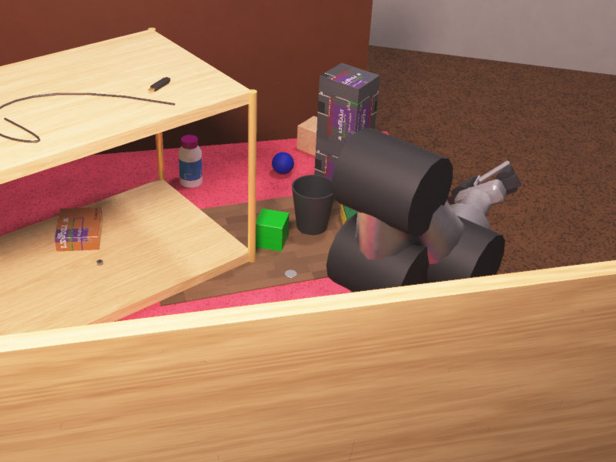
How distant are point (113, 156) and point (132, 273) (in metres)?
0.40

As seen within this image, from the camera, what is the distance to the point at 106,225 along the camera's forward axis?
4.715ft

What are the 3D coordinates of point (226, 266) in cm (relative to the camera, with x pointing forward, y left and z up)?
(137.1, 13.1, -5.6)

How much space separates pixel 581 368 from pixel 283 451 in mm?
322

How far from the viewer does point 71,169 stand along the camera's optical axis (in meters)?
1.62

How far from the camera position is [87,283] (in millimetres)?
1309

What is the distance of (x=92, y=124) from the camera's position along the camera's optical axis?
112.8 centimetres

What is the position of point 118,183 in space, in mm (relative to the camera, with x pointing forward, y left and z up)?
(1581, 352, 88)

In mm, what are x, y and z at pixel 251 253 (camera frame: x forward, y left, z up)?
(1389, 92, -37)

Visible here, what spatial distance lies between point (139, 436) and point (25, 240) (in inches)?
27.40

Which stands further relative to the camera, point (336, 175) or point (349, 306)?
point (336, 175)

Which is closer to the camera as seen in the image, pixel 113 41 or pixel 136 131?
pixel 136 131

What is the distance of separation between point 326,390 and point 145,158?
95.4cm

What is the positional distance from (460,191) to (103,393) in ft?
2.29

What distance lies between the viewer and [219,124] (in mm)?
1913

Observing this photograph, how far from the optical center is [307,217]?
4.734 feet

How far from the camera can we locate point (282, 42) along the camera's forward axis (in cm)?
183.5

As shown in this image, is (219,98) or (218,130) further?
(218,130)

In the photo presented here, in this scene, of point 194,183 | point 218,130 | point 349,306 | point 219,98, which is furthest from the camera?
point 218,130

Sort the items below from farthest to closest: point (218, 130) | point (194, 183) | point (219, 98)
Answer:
1. point (218, 130)
2. point (194, 183)
3. point (219, 98)

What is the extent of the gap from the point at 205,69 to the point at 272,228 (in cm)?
28.5

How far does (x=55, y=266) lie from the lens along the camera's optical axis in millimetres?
1341

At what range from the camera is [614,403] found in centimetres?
93.9
